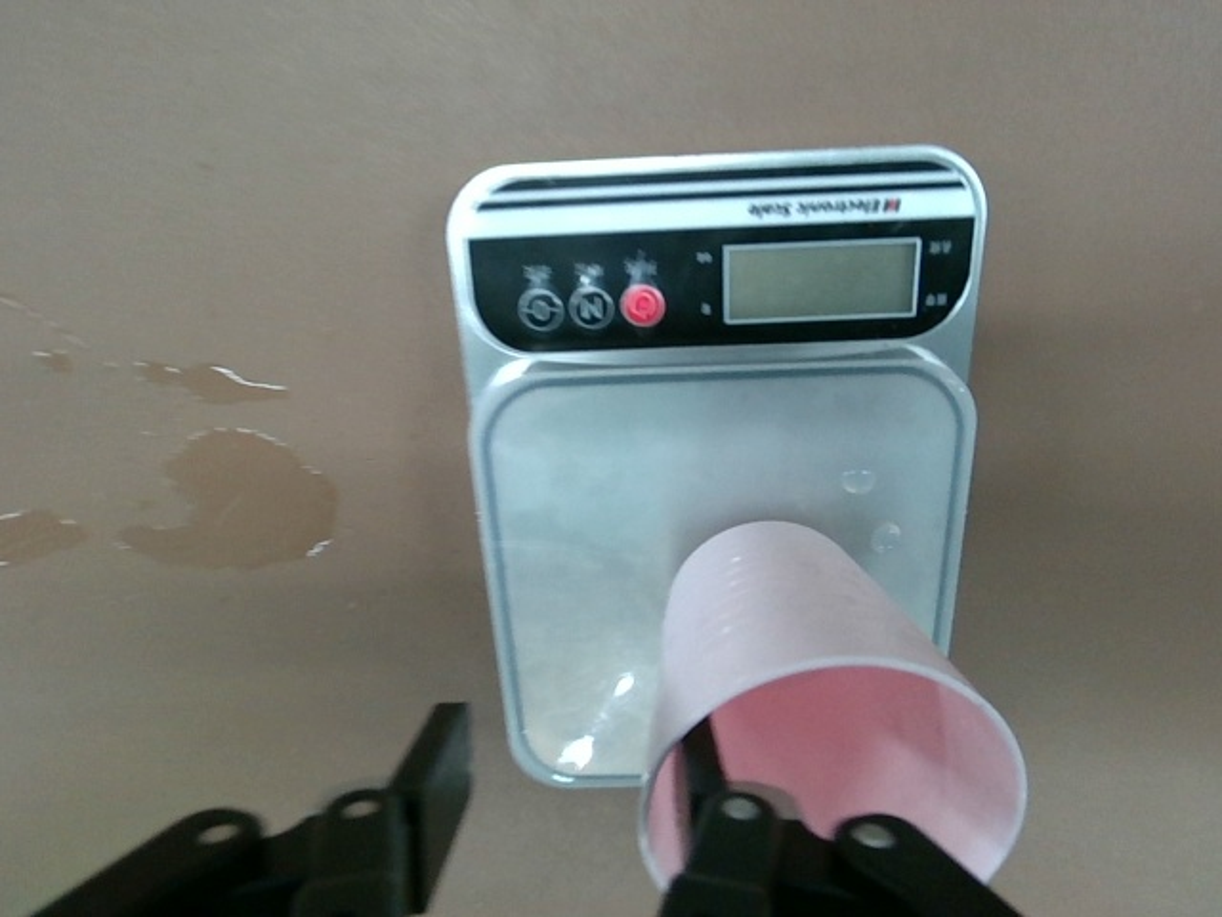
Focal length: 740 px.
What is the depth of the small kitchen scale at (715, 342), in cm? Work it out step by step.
Real span ≈ 14.4 cm
Edge pixels: (473, 479), (971, 456)
Apparent span = √((971 - 473)² + (479 - 456)²) = 499 px
Depth = focal length × real span / apparent span = 740 × 14.4 / 499 = 21.4 cm
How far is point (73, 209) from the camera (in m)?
0.223
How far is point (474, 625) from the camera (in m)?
0.275
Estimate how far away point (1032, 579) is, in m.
0.263
